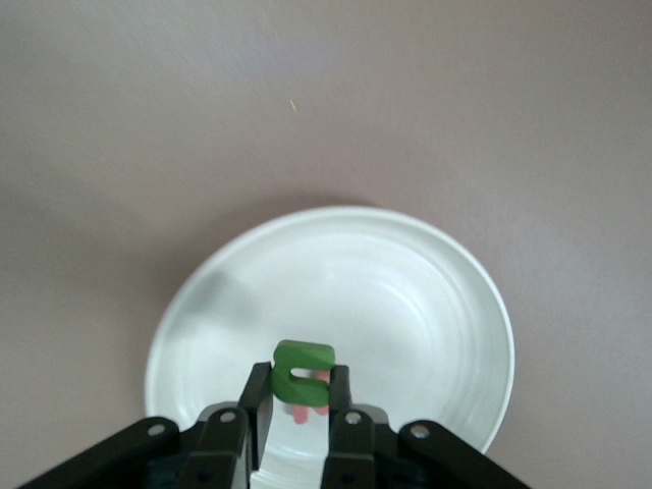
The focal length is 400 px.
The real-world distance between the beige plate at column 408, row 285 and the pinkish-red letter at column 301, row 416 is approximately 4 in.
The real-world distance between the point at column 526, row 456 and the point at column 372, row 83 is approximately 10 in.
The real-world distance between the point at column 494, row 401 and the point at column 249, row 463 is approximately 7 in.
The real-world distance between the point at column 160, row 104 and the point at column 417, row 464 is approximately 7 in.
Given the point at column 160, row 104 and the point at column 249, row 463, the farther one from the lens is the point at column 160, row 104.
